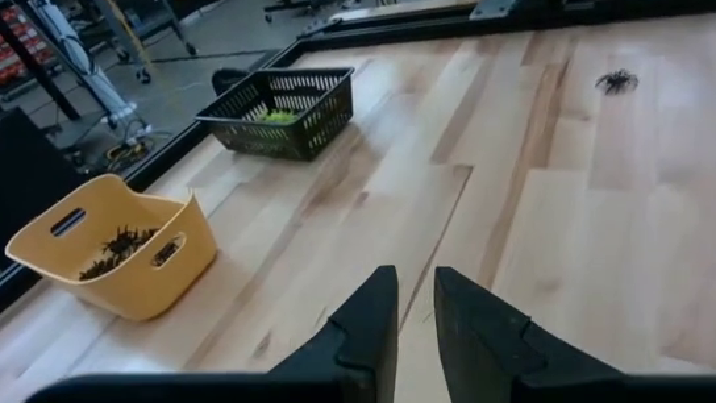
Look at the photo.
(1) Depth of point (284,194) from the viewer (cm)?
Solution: ~40.2 cm
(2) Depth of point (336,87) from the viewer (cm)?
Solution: ~43.2 cm
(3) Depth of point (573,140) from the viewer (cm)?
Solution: ~34.0 cm
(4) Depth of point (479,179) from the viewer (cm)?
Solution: ~33.7 cm
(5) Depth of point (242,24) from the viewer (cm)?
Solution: ~455.1 cm
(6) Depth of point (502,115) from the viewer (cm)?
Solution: ~39.8 cm
